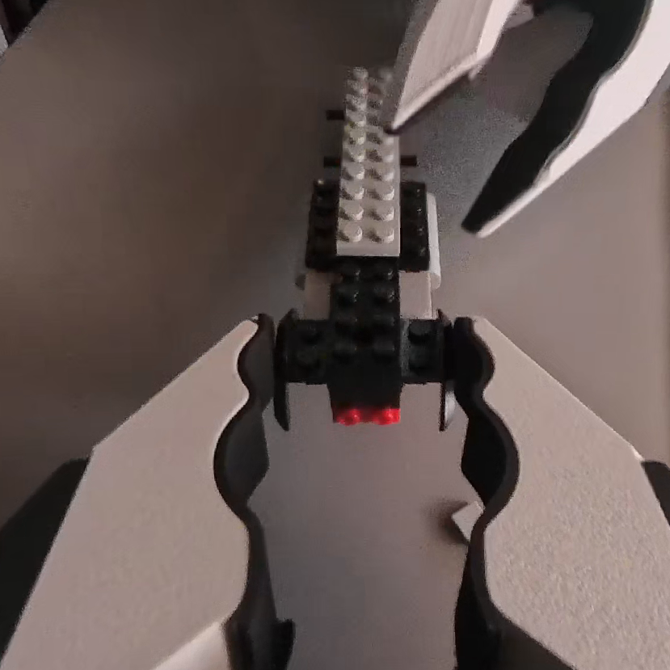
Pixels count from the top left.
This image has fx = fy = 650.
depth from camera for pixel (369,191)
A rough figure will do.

The depth is 7 in.

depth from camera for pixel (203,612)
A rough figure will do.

The depth is 3 in.

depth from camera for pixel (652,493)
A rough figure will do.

The depth is 3 in.

